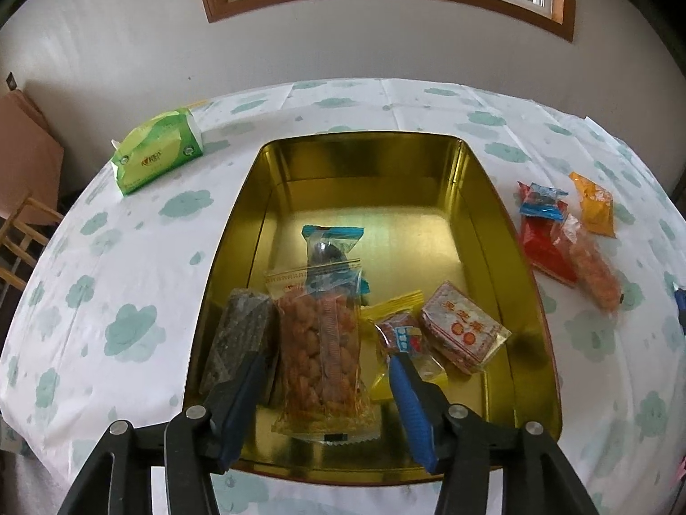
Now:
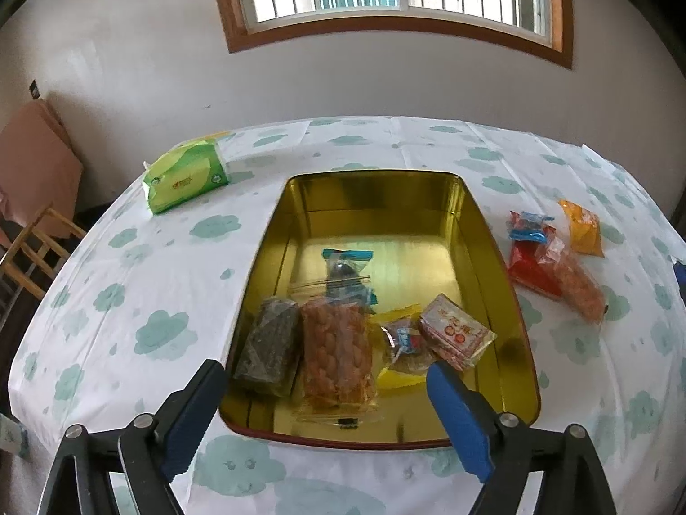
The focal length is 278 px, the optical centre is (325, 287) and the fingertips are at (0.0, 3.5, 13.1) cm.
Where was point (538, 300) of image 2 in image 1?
[552, 287]
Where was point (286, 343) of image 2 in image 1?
[257, 350]
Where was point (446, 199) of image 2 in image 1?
[447, 165]
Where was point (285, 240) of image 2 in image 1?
[261, 216]
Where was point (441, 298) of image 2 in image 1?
[447, 287]
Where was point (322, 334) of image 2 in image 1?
[302, 335]
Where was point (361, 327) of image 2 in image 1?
[350, 324]
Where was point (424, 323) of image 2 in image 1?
[427, 319]
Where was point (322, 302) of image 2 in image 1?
[302, 294]
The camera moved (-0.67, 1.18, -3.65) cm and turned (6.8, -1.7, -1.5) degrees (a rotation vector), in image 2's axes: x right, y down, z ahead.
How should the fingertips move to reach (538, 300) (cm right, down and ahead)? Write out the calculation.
Match in image 1: (552, 287)
Lens distortion: too large to triangulate
Estimated depth ≈ 19.6 cm
Right of the camera ≈ 19.1 cm
Down from the camera ≈ 1.2 cm
Offset = (right, down, depth) - fingertips = (19.1, 1.2, 19.6) - (0.0, 3.5, 13.1) = (19.1, -2.3, 6.5) cm
Between the fingers? no
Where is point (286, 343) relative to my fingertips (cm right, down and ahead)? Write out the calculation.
Match in image 1: (257, 350)
Lens distortion: small
With the camera's turn undone = (257, 350) rotated by (-6.8, 1.7, 1.5) degrees = (261, 383)
Disparity in y = 383 - 343 = 40 px
Pixels from centre = 383 - 287 = 96 px
Depth = (focal length * move down - pixels from centre * move ahead) / disparity = (278 * 1.18 - 96 * (-3.65)) / 40 = (328.04 - (-350.4)) / 40 = 678.44 / 40 = 17.0 cm
Right of the camera ≈ -2.5 cm
Down from the camera ≈ 3.5 cm
Offset = (right, down, depth) - fingertips = (-2.5, 3.5, 17.0) - (0.0, 3.5, 13.1) = (-2.5, 0.0, 3.9) cm
Between the fingers? no
